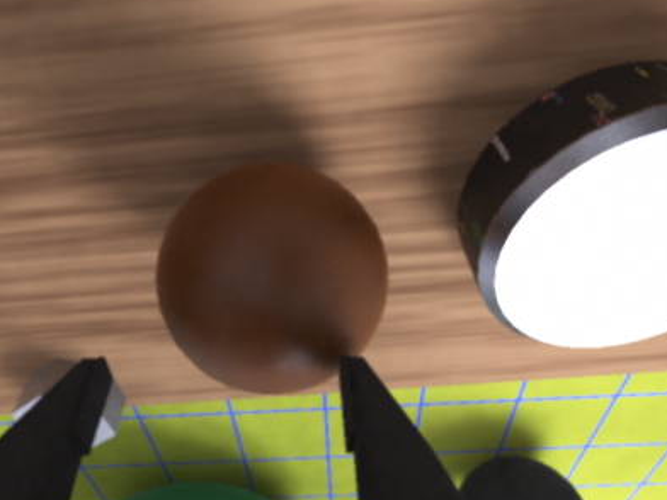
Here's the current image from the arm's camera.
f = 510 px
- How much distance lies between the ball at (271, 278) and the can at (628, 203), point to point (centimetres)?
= 9.4
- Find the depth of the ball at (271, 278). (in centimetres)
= 11.4
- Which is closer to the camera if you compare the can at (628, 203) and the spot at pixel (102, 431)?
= can at (628, 203)
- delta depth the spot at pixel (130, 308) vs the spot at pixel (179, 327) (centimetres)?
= 7.3
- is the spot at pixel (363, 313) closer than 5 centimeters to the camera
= no
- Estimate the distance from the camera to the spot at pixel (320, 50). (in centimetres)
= 14.2
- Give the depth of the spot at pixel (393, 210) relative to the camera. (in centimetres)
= 17.6
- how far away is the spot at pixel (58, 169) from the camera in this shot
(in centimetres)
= 15.8
